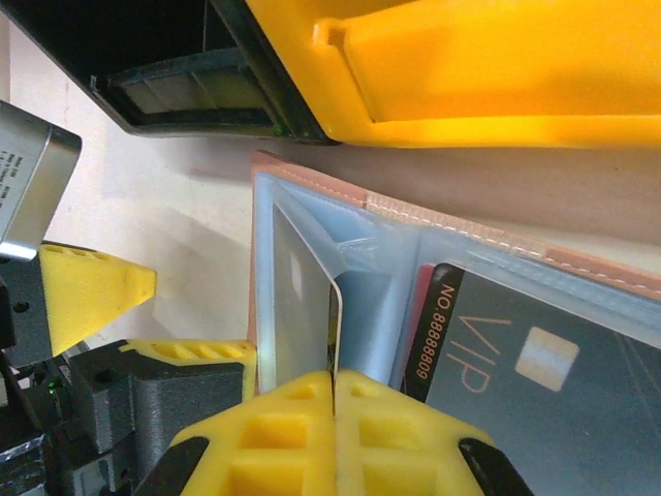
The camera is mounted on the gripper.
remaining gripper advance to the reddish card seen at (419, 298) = 1.9 centimeters.
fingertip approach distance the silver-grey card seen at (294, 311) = 4.4 centimeters.
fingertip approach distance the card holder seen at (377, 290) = 2.5 centimeters.
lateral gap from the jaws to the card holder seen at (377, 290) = Right by 1.2 centimeters.
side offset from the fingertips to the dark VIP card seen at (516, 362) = Right by 4.1 centimeters.
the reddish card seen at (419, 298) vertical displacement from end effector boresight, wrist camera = Up by 1.4 centimeters.
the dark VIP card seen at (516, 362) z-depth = 9.1 centimeters.
